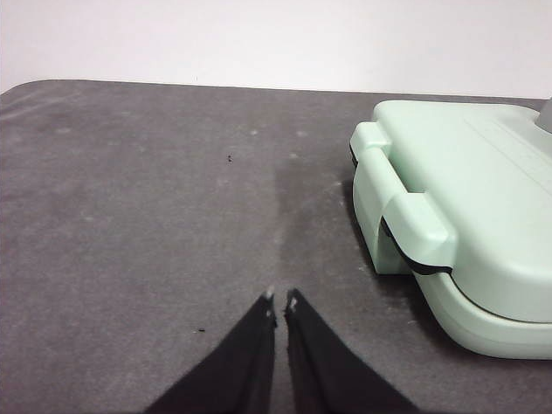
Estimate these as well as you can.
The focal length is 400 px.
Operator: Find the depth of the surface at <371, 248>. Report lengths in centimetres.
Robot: 30.5 cm
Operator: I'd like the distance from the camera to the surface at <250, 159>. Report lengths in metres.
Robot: 0.461 m
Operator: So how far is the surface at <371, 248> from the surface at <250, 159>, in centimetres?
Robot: 20.7 cm
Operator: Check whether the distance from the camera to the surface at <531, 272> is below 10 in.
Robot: yes
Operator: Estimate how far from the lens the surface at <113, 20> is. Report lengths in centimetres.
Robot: 62.7 cm
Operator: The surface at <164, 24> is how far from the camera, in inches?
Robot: 24.9 in
